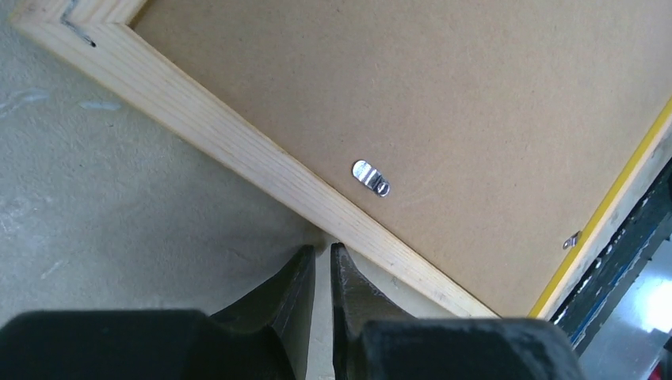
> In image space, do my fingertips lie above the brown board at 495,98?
No.
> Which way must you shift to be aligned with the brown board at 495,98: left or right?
To center on the brown board at 495,98, the arm must translate right.
